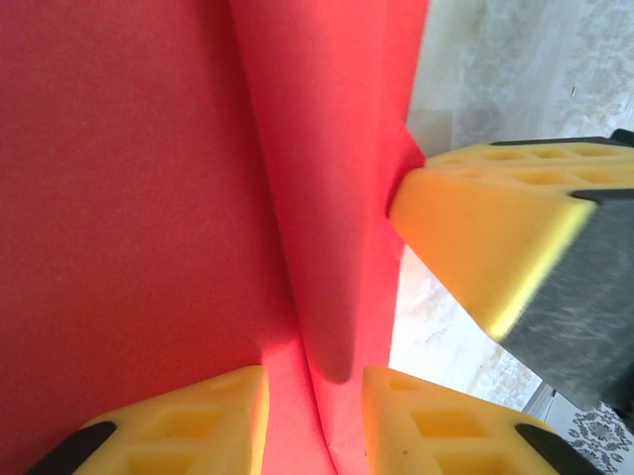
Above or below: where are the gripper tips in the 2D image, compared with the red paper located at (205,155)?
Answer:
Below
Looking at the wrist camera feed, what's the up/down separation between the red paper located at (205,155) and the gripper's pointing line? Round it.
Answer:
2 inches up
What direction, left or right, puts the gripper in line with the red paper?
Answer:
Left
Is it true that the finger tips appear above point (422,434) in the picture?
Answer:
Yes
